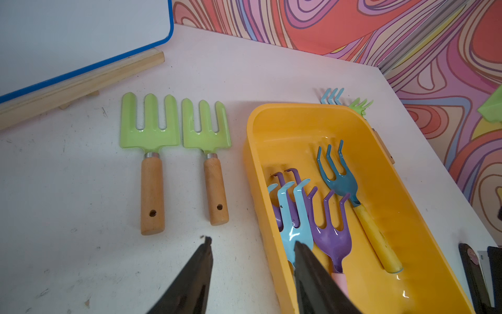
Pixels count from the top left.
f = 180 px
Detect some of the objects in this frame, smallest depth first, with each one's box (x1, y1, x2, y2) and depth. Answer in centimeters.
- teal hand fork: [278, 179, 313, 267], 22.4 cm
- green hand fork: [120, 92, 180, 235], 23.2 cm
- purple hand fork: [273, 168, 318, 228], 23.7 cm
- green hand fork: [182, 99, 231, 226], 26.0 cm
- purple hand fork: [307, 190, 352, 273], 26.1 cm
- yellow plastic bin: [243, 104, 474, 314], 31.3 cm
- teal hand fork: [317, 140, 403, 273], 31.5 cm

